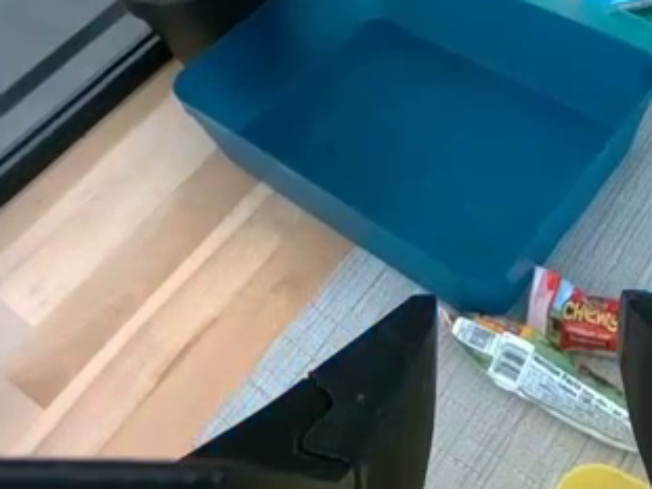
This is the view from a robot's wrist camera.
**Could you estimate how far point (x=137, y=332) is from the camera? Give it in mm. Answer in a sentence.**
The camera sees point (x=137, y=332) at a depth of 440 millimetres.

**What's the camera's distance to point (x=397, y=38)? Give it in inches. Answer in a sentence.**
In camera coordinates, point (x=397, y=38) has a depth of 20.5 inches.

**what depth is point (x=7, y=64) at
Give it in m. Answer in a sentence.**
Point (x=7, y=64) sits 2.141 metres from the camera.

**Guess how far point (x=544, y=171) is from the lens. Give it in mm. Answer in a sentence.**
The range from the camera to point (x=544, y=171) is 426 millimetres.

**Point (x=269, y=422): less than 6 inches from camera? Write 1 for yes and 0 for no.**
1

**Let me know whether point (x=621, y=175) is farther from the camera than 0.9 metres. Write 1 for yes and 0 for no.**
0

